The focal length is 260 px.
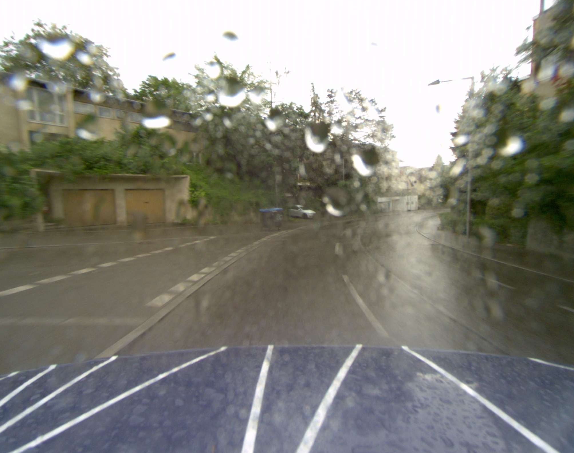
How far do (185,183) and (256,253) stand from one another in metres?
9.85

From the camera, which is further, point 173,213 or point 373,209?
point 373,209

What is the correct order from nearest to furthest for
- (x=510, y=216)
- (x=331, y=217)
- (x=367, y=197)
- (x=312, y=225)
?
(x=510, y=216), (x=312, y=225), (x=331, y=217), (x=367, y=197)

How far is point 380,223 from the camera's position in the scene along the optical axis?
2244 centimetres

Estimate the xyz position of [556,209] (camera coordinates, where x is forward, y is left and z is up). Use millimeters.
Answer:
(8433, -8121, 531)

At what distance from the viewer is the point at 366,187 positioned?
38.1 metres

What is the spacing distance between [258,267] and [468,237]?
36.2 ft

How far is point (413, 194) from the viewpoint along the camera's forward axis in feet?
216

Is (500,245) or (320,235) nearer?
(500,245)

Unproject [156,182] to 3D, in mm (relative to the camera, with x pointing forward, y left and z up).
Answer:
(16265, 8496, 2841)

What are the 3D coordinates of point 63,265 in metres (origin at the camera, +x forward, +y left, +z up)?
(6.54, 5.90, -1.01)

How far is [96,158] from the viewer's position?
517 inches

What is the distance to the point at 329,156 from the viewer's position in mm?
37167

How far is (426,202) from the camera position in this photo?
71.0m

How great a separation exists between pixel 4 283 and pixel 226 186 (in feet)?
54.9

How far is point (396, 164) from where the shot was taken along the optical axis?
64.8 meters

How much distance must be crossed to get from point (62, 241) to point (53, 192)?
15.3ft

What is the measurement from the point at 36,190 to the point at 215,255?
9.13 meters

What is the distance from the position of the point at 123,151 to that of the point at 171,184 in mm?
3378

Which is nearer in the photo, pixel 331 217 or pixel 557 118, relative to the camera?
pixel 557 118

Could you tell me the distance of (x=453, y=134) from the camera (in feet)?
58.1

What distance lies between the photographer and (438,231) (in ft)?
54.4

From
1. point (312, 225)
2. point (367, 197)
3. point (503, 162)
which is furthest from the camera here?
point (367, 197)
